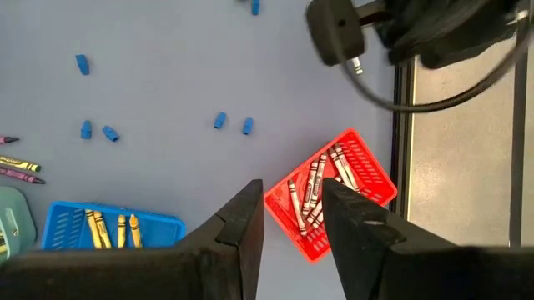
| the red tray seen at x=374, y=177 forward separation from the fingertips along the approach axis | 24.7 centimetres |
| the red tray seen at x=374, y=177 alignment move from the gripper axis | right 13.9 centimetres and down 11.7 centimetres |
